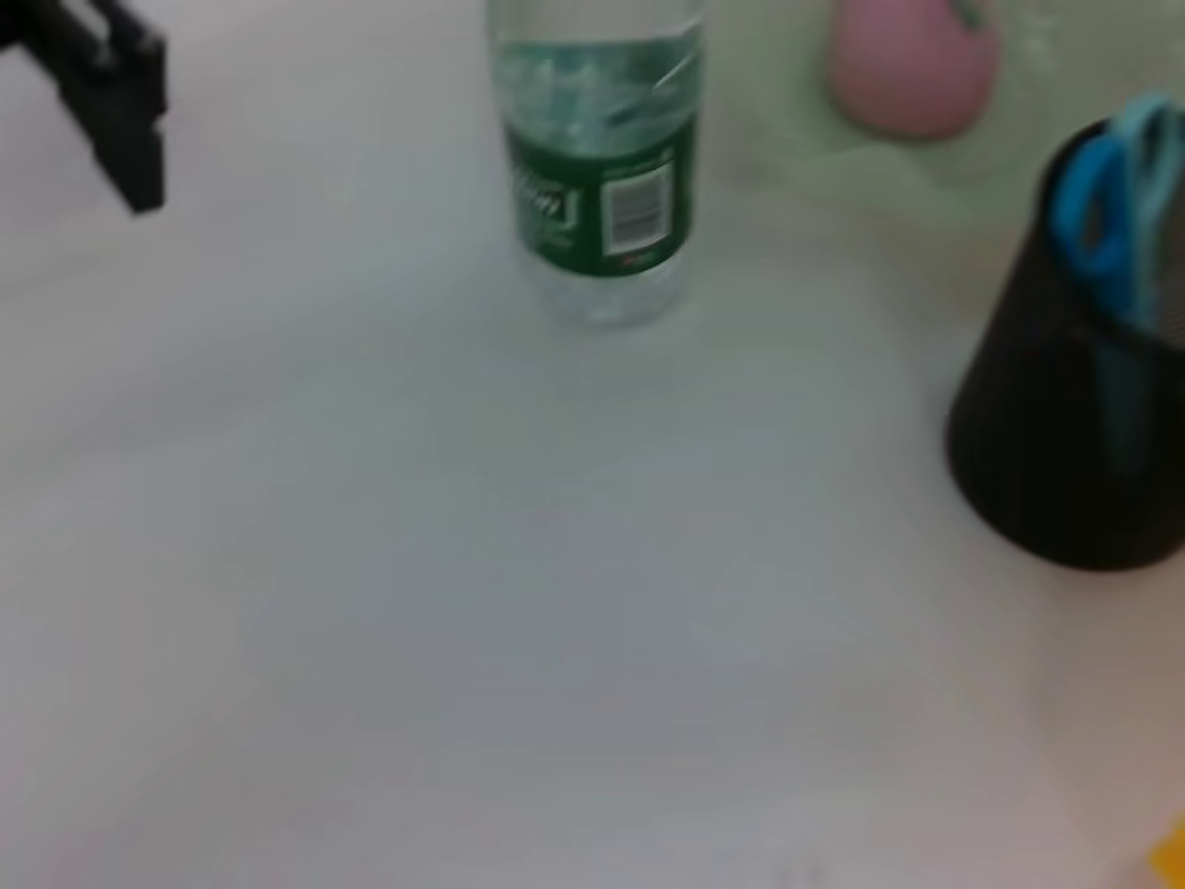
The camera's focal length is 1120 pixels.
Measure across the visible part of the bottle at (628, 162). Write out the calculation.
Physical span ≈ 5.4 cm
Edges: (511, 162), (693, 162)
Span in the image = 693 - 511 = 182 px
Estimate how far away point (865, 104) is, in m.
0.409
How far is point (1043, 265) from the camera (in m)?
0.273
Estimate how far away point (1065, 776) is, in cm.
29.9
